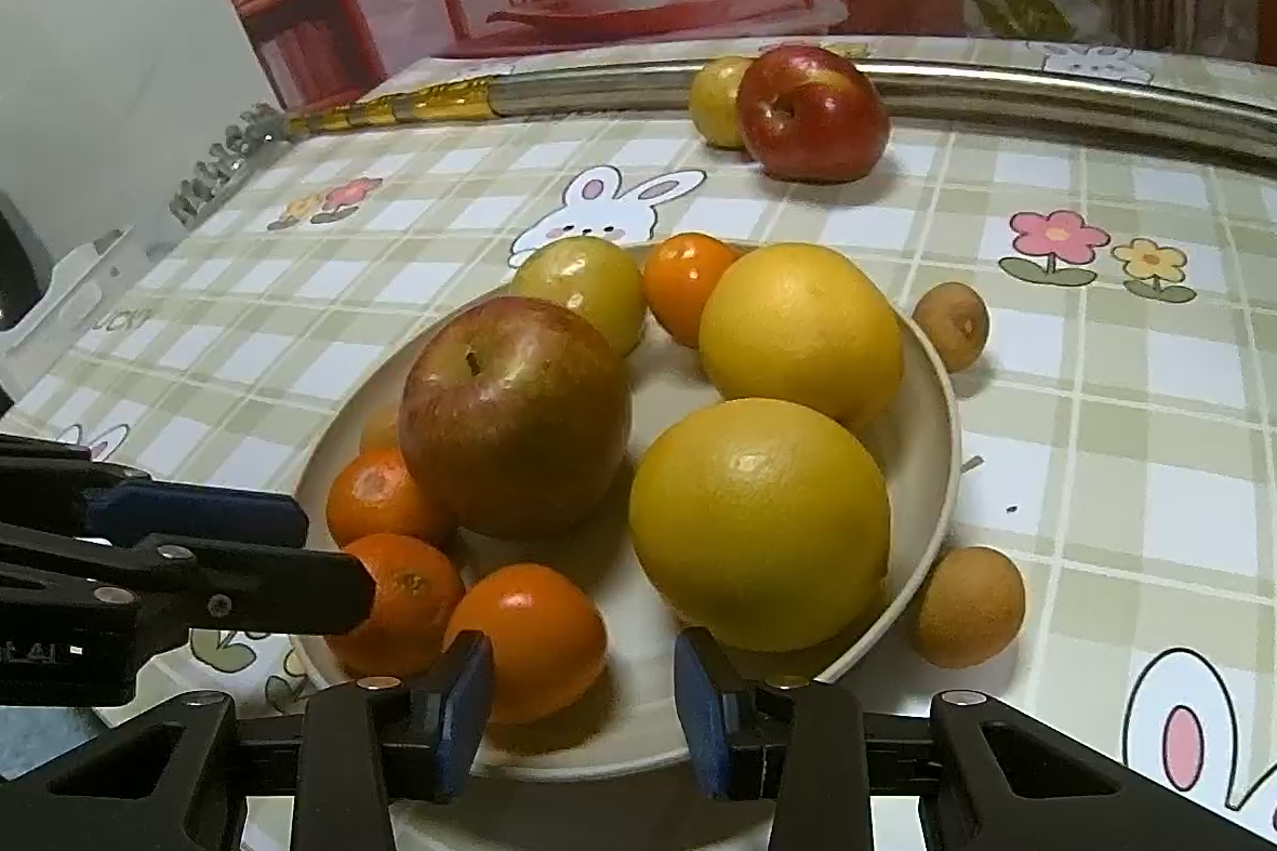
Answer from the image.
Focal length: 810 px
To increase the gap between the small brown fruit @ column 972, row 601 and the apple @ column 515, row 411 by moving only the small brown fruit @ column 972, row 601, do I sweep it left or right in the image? Right.
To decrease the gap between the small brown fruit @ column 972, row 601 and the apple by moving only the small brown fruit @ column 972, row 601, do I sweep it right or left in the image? Left.
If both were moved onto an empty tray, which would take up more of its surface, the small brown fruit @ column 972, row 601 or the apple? The apple.
